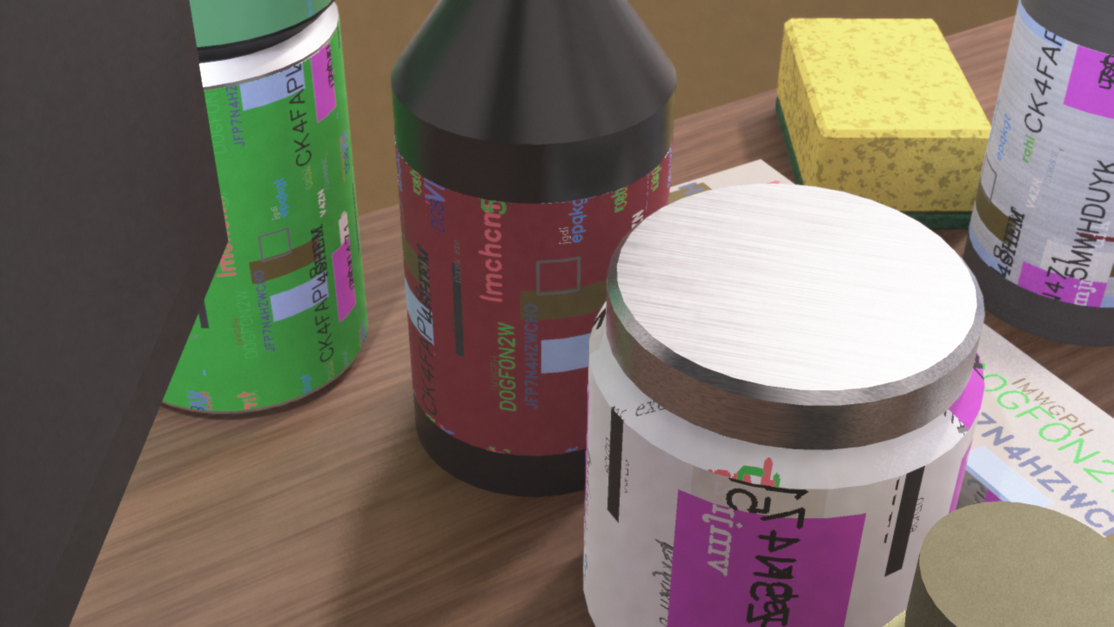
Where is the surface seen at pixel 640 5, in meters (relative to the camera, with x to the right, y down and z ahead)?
(0.171, -0.635, 2.855)

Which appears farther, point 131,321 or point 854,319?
point 854,319

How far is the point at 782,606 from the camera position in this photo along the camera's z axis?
0.929 feet

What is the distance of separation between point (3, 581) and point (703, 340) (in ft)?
0.470

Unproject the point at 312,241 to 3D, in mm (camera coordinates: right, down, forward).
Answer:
(-66, -19, 372)

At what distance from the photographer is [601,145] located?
0.311 m

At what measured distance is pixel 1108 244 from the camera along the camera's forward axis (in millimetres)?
403

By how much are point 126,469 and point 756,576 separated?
0.430 feet

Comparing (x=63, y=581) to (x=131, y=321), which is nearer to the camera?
(x=63, y=581)

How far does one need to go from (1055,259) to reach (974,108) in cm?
7.7

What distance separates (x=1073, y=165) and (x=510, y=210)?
0.579ft

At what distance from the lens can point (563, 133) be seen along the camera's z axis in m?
0.306

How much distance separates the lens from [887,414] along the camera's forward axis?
26.0 centimetres

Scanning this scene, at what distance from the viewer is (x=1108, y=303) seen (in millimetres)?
415

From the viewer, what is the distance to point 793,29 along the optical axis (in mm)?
515

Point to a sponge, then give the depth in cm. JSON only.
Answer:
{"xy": [882, 116], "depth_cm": 46.2}

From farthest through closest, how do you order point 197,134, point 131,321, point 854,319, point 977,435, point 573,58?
point 977,435
point 573,58
point 854,319
point 197,134
point 131,321

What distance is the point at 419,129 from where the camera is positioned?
31.7 centimetres
